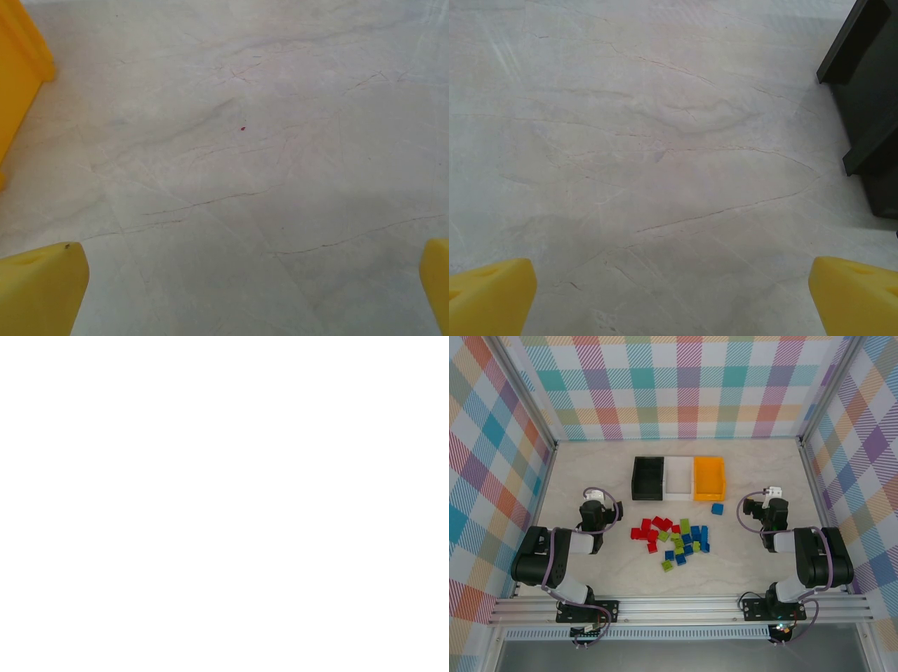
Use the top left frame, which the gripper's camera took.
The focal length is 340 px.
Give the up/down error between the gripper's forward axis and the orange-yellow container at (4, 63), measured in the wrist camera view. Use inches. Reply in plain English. Approximately 0.9 inches up.
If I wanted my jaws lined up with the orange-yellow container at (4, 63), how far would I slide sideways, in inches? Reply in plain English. About 5.6 inches to the left.
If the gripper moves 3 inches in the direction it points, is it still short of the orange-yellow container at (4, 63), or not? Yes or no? yes
